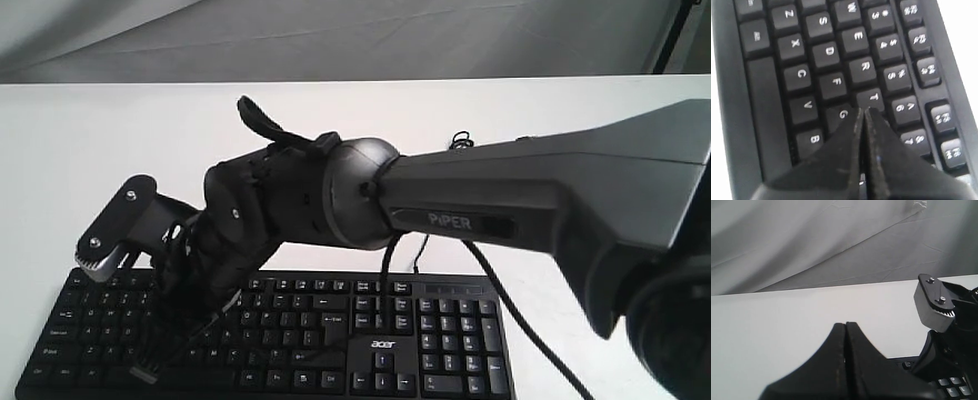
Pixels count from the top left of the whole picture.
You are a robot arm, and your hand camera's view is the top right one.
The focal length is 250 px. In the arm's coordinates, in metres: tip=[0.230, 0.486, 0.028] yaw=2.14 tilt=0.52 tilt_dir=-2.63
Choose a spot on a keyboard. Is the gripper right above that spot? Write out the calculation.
Keyboard: pixel (826, 54)
Going straight down, the gripper lands at: (861, 134)
Offset right in the image ≈ -0.022 m
Offset up in the image ≈ 0.046 m
Image right, in the arm's axes = (cos(yaw), sin(yaw)) = (cos(2.14), sin(2.14)) = (-0.539, 0.842)
Image up, in the arm's axes = (-sin(yaw), cos(yaw)) = (-0.842, -0.539)
Move = offset right × image right + offset up × image up = -0.022 × (-0.539, 0.842) + 0.046 × (-0.842, -0.539) = (-0.027, -0.043) m
New position = tip + move = (0.230, 0.486) + (-0.027, -0.043) = (0.203, 0.443) m
Distance to move = √((-0.027)² + (-0.043)²) = 0.051 m
Lined up (within 0.02 m)? 0.051 ≥ 0.02, so no
